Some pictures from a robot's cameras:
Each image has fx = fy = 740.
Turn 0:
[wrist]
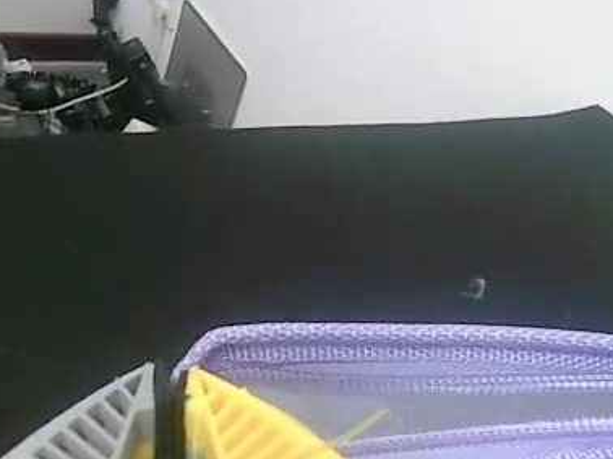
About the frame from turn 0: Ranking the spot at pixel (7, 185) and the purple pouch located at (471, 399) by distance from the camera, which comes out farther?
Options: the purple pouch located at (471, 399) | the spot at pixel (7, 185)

the spot at pixel (7, 185)

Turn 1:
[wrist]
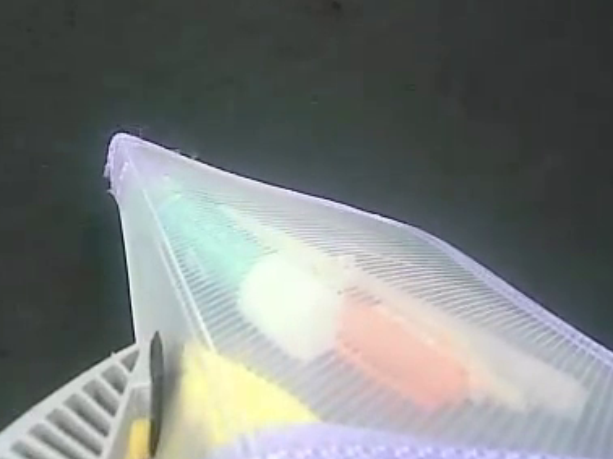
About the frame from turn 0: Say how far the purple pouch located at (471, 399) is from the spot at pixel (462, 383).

0.4 centimetres

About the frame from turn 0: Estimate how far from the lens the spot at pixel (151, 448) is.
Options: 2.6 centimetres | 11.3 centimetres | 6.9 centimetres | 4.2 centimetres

11.3 centimetres

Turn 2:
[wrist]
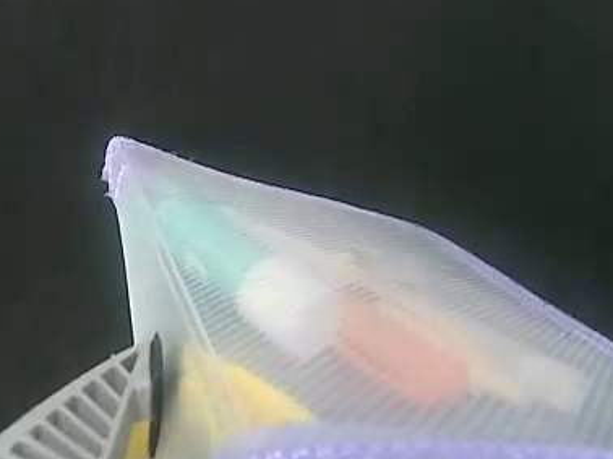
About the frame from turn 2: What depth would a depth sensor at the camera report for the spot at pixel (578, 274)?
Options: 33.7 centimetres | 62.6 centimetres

33.7 centimetres

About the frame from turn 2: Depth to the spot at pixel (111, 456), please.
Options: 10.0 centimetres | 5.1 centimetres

10.0 centimetres

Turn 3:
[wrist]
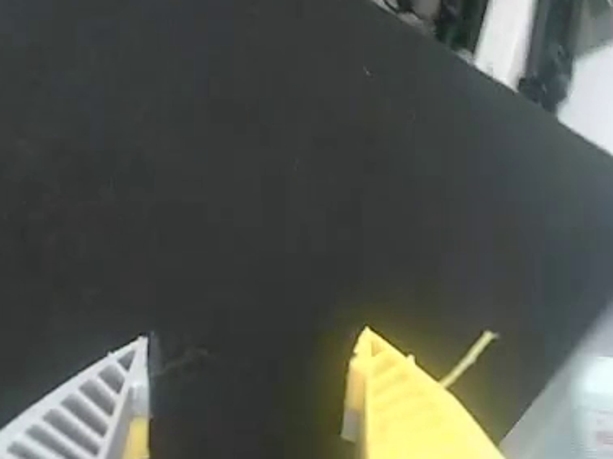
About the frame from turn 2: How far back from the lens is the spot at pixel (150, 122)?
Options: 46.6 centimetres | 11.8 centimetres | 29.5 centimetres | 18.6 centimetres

29.5 centimetres

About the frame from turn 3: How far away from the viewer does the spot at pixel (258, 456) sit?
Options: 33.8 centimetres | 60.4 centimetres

33.8 centimetres

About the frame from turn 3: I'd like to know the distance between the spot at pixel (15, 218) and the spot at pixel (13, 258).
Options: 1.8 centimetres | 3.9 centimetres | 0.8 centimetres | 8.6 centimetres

1.8 centimetres

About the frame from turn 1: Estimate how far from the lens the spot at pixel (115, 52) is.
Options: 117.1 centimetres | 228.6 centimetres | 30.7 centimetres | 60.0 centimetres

30.7 centimetres

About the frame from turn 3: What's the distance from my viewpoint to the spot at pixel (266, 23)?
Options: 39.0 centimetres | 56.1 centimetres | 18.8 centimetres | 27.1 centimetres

39.0 centimetres

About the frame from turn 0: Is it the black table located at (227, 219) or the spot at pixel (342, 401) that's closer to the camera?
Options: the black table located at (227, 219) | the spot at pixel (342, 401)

the spot at pixel (342, 401)

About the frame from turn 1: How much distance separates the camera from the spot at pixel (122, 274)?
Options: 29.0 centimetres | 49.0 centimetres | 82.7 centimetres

29.0 centimetres

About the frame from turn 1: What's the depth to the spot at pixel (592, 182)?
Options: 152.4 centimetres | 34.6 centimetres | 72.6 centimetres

34.6 centimetres

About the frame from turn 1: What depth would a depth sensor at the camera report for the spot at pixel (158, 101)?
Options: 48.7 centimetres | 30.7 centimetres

30.7 centimetres

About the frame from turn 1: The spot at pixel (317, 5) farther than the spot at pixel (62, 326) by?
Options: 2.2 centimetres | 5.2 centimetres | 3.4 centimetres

5.2 centimetres

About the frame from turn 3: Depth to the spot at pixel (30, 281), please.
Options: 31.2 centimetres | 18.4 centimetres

31.2 centimetres

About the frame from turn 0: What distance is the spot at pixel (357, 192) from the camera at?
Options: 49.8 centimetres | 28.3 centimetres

49.8 centimetres

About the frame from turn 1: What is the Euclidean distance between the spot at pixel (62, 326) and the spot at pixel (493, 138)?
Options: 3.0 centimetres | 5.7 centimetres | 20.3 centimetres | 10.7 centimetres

20.3 centimetres

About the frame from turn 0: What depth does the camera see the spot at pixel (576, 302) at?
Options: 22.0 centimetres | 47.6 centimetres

47.6 centimetres

